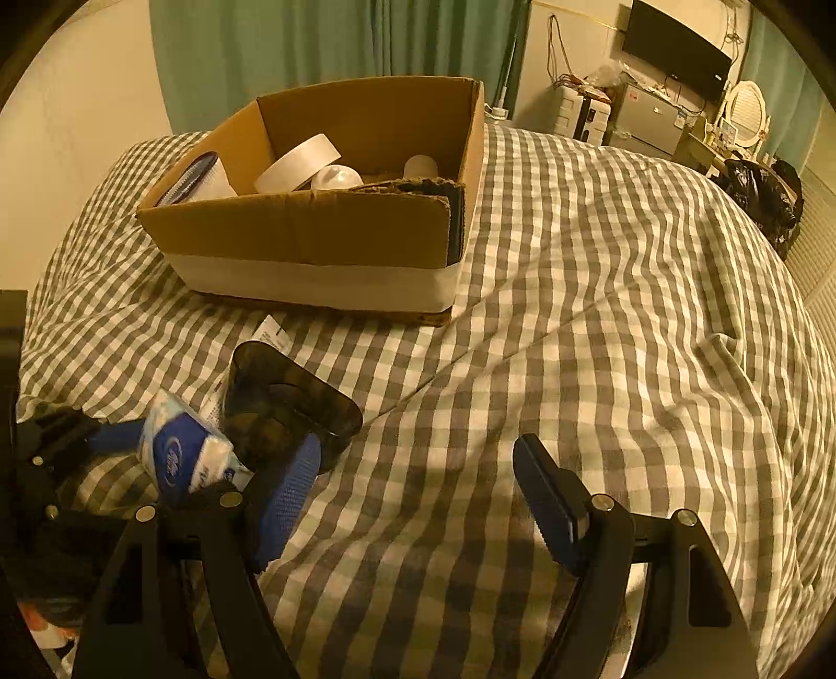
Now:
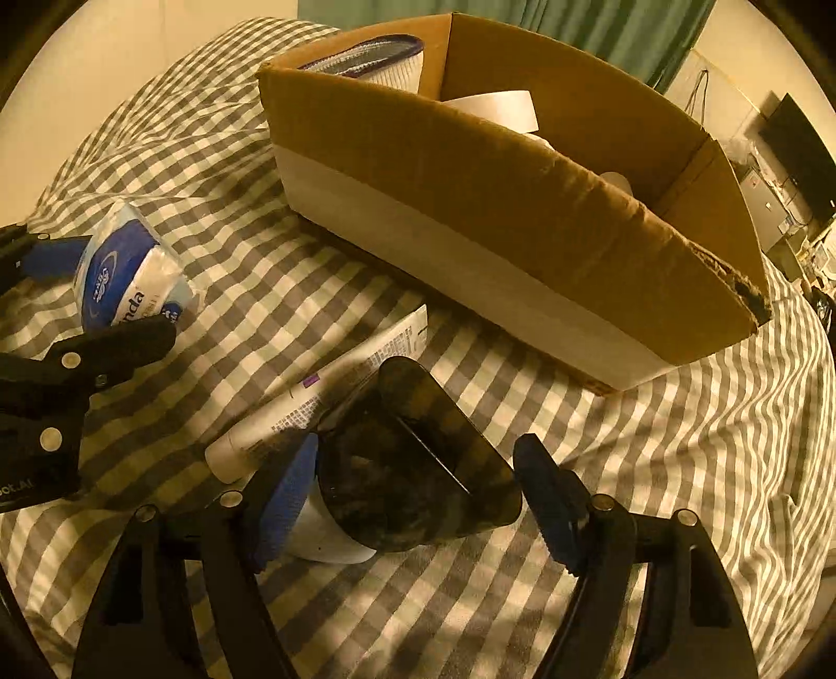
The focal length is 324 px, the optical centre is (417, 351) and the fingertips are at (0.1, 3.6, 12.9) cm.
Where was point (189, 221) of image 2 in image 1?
[132, 321]
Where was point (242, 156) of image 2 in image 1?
[154, 266]
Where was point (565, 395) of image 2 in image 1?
[403, 335]
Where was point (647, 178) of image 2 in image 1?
[449, 147]
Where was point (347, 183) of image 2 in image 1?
[212, 261]
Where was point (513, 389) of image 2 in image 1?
[358, 346]
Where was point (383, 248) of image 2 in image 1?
[252, 291]
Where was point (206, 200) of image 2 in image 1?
[139, 304]
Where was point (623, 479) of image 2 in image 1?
[472, 379]
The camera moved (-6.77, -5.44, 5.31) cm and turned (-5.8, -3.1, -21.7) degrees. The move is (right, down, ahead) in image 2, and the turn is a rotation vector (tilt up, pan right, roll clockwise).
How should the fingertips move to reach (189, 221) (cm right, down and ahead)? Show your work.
Same point in image 1: (132, 321)
Lens distortion: too large to triangulate
Estimated depth ≈ 14.5 cm
Right of the camera ≈ -13.5 cm
Down from the camera ≈ -7.7 cm
From the fingertips = (right, down, depth) − fingertips = (-13.5, -7.7, 14.5) − (0.1, 3.6, 12.9) = (-13.6, -11.3, 1.6) cm
Would closing now pinch that exact spot? no
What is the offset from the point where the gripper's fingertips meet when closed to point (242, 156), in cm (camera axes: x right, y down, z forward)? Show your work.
Same point in image 1: (154, 266)
Lens distortion: too large to triangulate
Estimated depth ≈ 17.7 cm
Right of the camera ≈ -12.7 cm
Down from the camera ≈ -14.1 cm
From the fingertips = (right, down, depth) − fingertips = (-12.7, -14.1, 17.7) − (0.1, 3.6, 12.9) = (-12.8, -17.7, 4.8) cm
Would closing now pinch that exact spot? no
